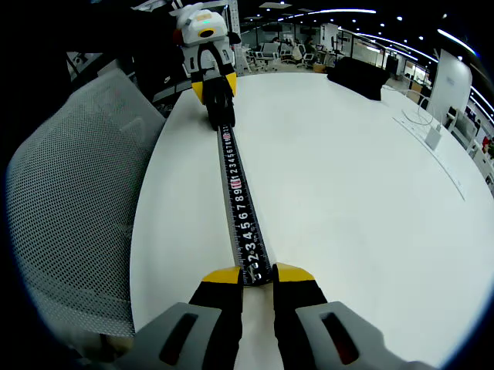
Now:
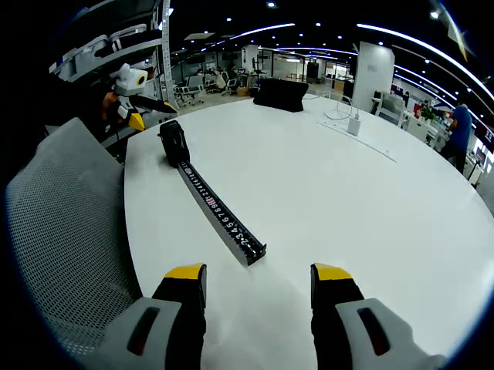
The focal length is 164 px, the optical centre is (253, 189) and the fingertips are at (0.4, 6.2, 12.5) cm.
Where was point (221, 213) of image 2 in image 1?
[242, 204]
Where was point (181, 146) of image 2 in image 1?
[225, 106]
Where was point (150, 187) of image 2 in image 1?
[180, 147]
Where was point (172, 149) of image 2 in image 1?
[214, 108]
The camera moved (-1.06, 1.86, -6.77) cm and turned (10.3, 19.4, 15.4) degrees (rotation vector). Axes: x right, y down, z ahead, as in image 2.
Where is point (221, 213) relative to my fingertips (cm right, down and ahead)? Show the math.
In image 1: (242, 204)
Lens distortion: small
With the camera's turn undone = (242, 204) rotated by (-10.3, -19.4, -15.4) degrees = (191, 248)
Shift in y = 248 - 213 = 35 px
Pixels from centre = 248 - 189 = 59 px
Depth = (focal length · move down - pixels from centre · move ahead) / shift = (164 · 1.86 - 59 · (-6.77)) / 35 = (305.04 - (-399.43)) / 35 = 704.47 / 35 = 20.1 cm
Right of the camera = (x - centre x) · depth / focal length = (221 - 253) · 20.1 / 164 = -3.9 cm
Down from the camera = (y - centre y) · depth / focal length = (213 - 189) · 20.1 / 164 = 2.9 cm
Offset = (right, down, depth) - fingertips = (-3.9, 2.9, 20.1) - (0.4, 6.2, 12.5) = (-4.3, -3.3, 7.6) cm
Between the fingers? no
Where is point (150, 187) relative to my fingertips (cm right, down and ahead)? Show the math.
In image 1: (180, 147)
Lens distortion: too large to triangulate
Depth by eye ≈ 26.3 cm
Right of the camera ≈ -19.2 cm
Down from the camera ≈ -0.3 cm
Offset = (right, down, depth) - fingertips = (-19.2, -0.3, 26.3) - (0.4, 6.2, 12.5) = (-19.6, -6.5, 13.8) cm
Between the fingers? no
